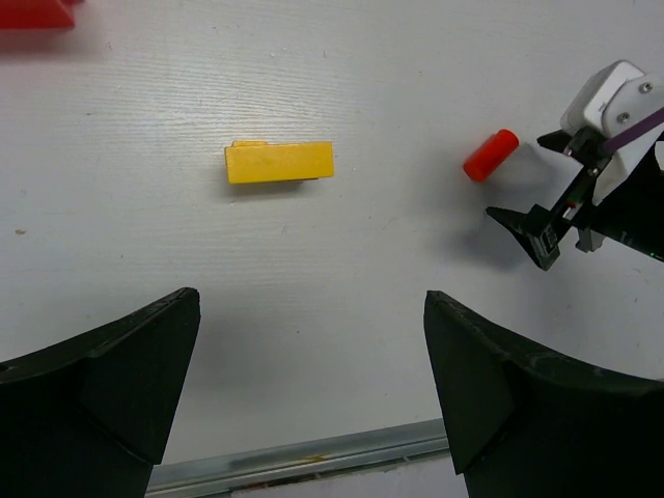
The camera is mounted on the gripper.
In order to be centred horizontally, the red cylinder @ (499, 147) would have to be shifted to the left.
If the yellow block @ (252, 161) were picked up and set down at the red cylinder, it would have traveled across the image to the right.
